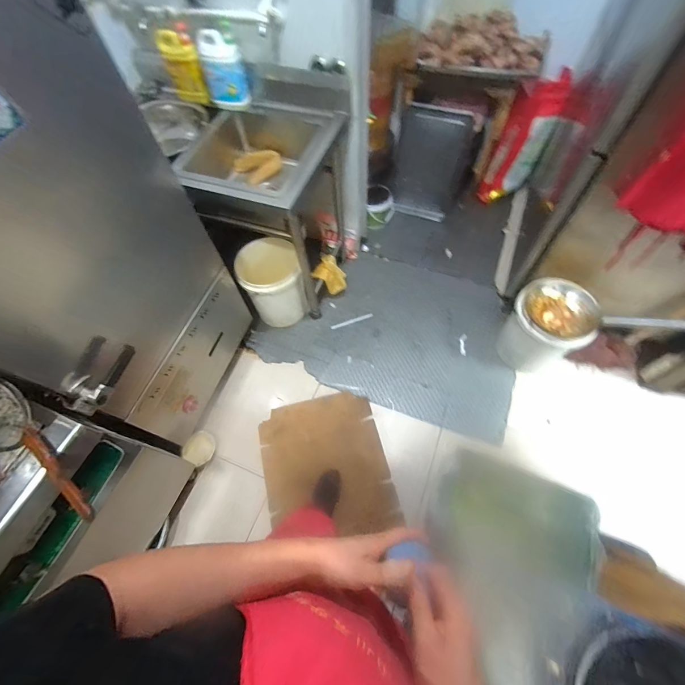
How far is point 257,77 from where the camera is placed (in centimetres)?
123.7

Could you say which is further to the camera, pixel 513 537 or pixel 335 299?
pixel 335 299

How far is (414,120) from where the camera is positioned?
1767 millimetres

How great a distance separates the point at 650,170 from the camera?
90.9cm

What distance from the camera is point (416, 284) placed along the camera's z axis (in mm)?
1825

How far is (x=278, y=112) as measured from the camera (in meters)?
1.34

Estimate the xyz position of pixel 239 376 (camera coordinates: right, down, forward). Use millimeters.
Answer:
(-494, 165, 1572)

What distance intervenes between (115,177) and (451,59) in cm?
148.2

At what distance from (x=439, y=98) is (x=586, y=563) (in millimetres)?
1944

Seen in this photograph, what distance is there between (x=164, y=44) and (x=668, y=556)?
2.46 meters

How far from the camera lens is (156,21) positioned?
1.14 meters

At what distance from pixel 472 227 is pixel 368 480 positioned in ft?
5.61

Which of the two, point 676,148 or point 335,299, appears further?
point 335,299

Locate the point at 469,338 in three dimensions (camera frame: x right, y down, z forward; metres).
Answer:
(0.633, -0.017, 1.637)

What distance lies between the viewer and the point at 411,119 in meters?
1.77

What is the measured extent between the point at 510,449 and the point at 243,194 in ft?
4.80

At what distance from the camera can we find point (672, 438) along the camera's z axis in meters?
1.24

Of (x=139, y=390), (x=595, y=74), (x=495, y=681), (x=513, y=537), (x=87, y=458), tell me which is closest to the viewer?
(x=495, y=681)

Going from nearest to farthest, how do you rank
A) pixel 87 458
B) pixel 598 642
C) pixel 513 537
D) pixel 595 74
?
pixel 598 642
pixel 87 458
pixel 513 537
pixel 595 74

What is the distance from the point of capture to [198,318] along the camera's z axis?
119.9cm

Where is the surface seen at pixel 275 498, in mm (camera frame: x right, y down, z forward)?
(-278, 648, 1368)

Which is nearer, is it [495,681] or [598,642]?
[598,642]

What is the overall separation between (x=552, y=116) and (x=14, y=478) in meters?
2.37
